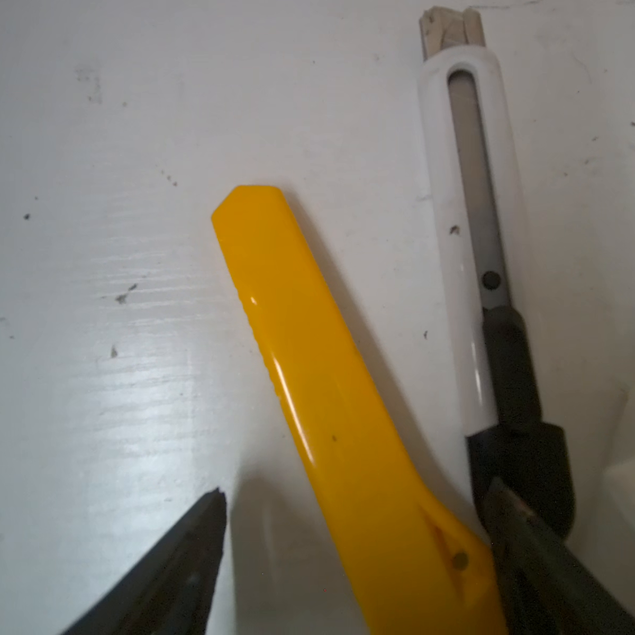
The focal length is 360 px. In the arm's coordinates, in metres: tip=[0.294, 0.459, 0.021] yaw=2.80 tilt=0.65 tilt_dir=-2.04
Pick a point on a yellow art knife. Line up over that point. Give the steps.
Yellow art knife: at (313, 374)
Where the gripper would land: (353, 514)
Error right in the image ≈ -0.011 m
Error up in the image ≈ 0.035 m
Image right, in the arm's axes = (cos(yaw), sin(yaw)) = (cos(2.80), sin(2.80)) = (-0.942, 0.335)
Image up, in the arm's axes = (-sin(yaw), cos(yaw)) = (-0.335, -0.942)
Move = error right × image right + error up × image up = -0.011 × (-0.942, 0.335) + 0.035 × (-0.335, -0.942) = (-0.001, -0.037) m
Target = tip + move = (0.294, 0.459) + (-0.001, -0.037) = (0.293, 0.422) m
Distance to move = √((-0.001)² + (-0.037)²) = 0.037 m
Lined up already (within 0.02 m)? 0.037 ≥ 0.02, so no
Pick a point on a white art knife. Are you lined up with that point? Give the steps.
White art knife: at (461, 220)
Where the gripper would land: (353, 514)
Error right in the image ≈ 0.033 m
Error up in the image ≈ 0.080 m
Image right, in the arm's axes = (cos(yaw), sin(yaw)) = (cos(2.80), sin(2.80)) = (-0.942, 0.335)
Image up, in the arm's axes = (-sin(yaw), cos(yaw)) = (-0.335, -0.942)
Move = error right × image right + error up × image up = 0.033 × (-0.942, 0.335) + 0.080 × (-0.335, -0.942) = (-0.058, -0.064) m
Target = tip + move = (0.294, 0.459) + (-0.058, -0.064) = (0.236, 0.395) m
Distance to move = √((-0.058)² + (-0.064)²) = 0.086 m
Lined up (within 0.02 m)? 0.086 ≥ 0.02, so no
